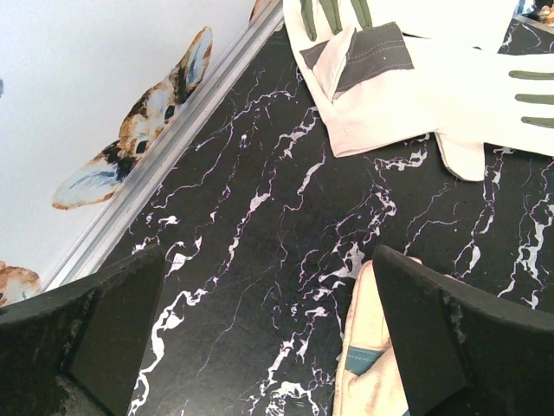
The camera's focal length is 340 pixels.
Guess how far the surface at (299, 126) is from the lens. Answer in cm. About 41.6 cm.
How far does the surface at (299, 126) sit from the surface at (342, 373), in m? About 0.277 m.
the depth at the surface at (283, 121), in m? About 0.419 m.
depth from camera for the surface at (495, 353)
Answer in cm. About 6.8 cm.
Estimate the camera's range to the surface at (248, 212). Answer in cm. About 38.4 cm.
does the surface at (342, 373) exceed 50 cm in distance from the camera No.
